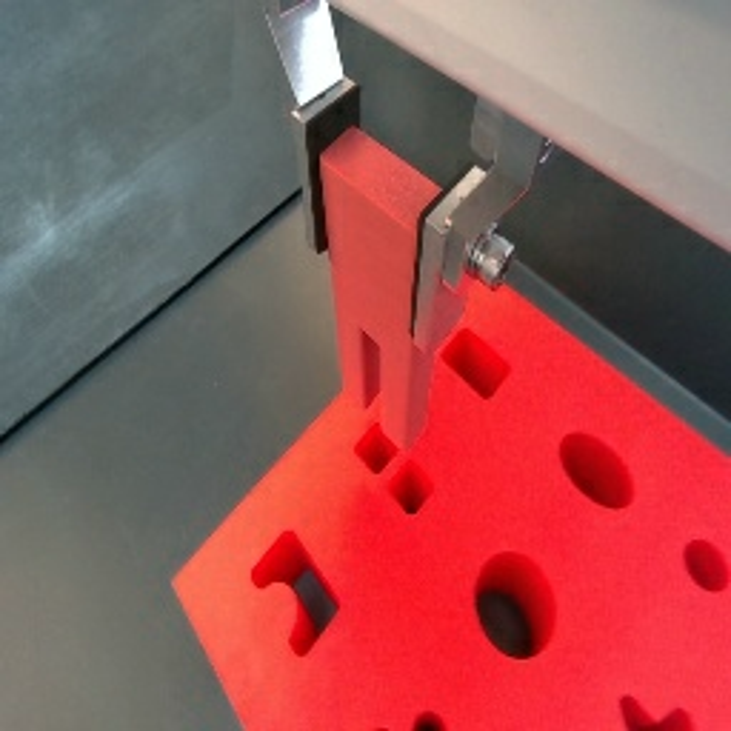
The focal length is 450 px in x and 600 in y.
- Tell me the depth offset from the spot at (646, 124) to the spot at (344, 683).
- 0.13 m
- distance from camera to the spot at (498, 484)?
- 0.22 m
- What's the distance to the spot at (264, 112) from the camera position?
- 0.41 m
- between the spot at (721, 204) and the spot at (292, 478) which is further from camera
- the spot at (292, 478)
- Let me know the depth of the spot at (24, 703).
- 0.25 m
- How far are the spot at (721, 204) and the spot at (292, 478) from each other?
- 0.21 m
- I need the actual distance from the spot at (264, 112) to the spot at (24, 703), not the on-screen one.
- 0.37 m
